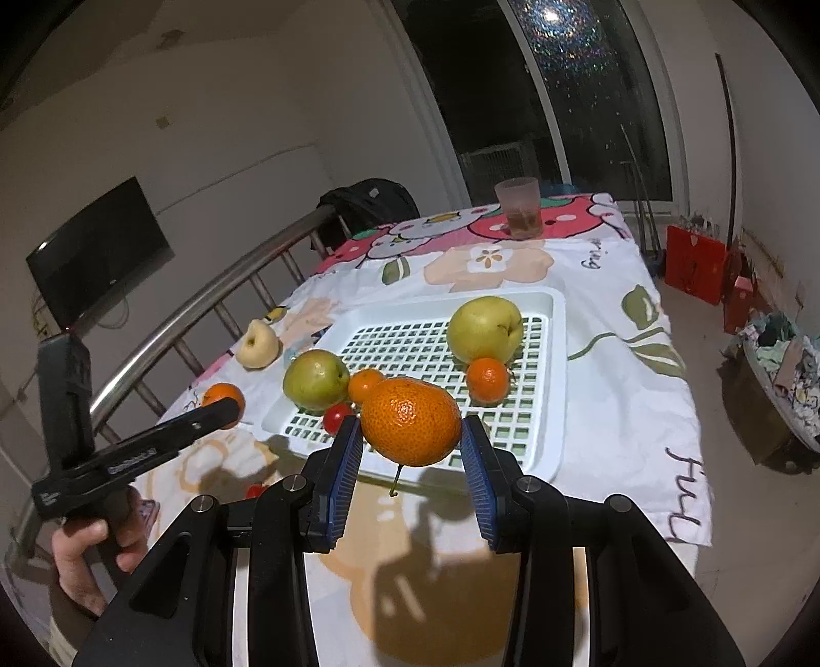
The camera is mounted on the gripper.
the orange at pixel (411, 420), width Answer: 3.7 cm
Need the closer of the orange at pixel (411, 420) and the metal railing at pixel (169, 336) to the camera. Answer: the orange
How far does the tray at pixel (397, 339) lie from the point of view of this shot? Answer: 40.9 cm
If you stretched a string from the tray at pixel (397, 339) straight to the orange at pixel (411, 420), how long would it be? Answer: 30.7 cm
